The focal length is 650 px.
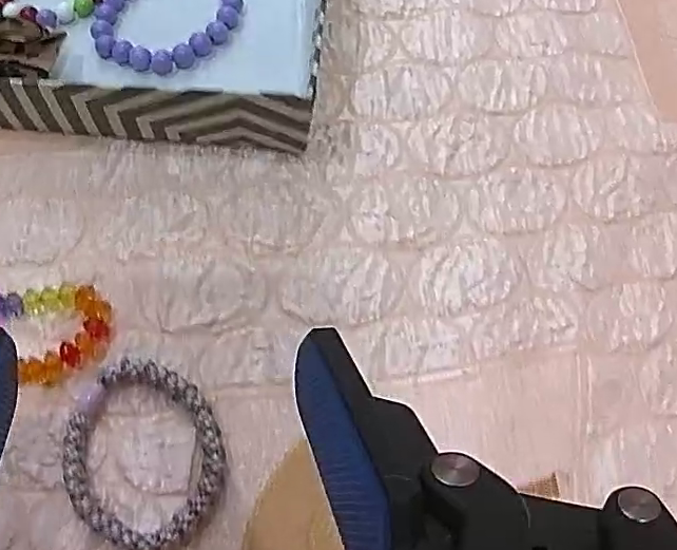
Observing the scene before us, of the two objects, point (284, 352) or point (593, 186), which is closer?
point (284, 352)

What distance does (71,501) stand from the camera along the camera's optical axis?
18.8 cm

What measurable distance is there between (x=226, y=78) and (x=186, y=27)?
34 millimetres

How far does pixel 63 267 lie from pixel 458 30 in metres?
0.19

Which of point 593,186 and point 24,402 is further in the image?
point 593,186

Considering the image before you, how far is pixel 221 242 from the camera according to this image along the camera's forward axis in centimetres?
22.6

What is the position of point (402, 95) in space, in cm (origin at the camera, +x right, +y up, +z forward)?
(2.8, 7.1, 25.7)

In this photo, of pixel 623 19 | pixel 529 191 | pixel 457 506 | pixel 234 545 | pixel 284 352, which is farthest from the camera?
pixel 623 19

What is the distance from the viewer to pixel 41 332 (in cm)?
20.7

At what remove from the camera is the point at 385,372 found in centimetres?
21.7

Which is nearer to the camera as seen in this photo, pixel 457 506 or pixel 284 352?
pixel 457 506

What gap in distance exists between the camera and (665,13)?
296mm

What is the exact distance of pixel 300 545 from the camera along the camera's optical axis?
0.634 ft

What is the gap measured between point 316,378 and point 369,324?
113mm

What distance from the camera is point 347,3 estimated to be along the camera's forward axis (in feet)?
0.90

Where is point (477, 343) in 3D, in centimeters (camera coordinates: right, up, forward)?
(4.9, -2.4, 22.3)

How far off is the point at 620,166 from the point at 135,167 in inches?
7.84

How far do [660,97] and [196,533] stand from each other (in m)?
0.26

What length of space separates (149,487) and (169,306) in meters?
0.06

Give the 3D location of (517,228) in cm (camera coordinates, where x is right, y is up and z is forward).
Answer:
(6.9, 1.5, 24.2)

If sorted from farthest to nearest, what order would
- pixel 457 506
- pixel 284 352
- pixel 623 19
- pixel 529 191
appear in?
pixel 623 19 → pixel 529 191 → pixel 284 352 → pixel 457 506

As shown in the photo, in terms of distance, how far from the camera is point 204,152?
238 millimetres

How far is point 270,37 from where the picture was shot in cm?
25.9
